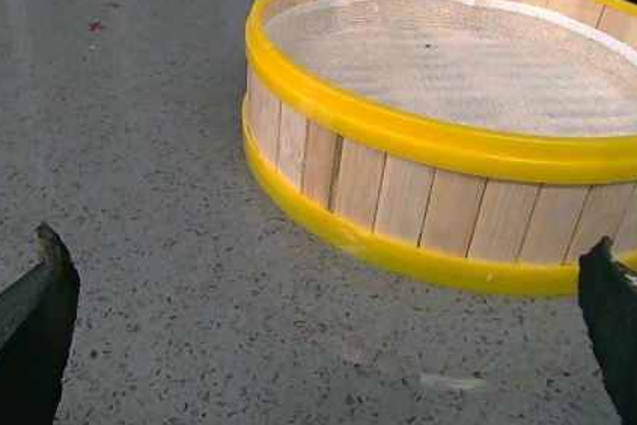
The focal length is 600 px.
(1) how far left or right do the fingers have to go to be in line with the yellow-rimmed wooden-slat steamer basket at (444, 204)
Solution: Right 52 mm
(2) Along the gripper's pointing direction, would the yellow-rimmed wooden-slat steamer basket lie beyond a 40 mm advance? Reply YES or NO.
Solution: YES
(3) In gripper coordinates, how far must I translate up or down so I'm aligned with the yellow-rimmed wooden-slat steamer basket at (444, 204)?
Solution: Down 52 mm
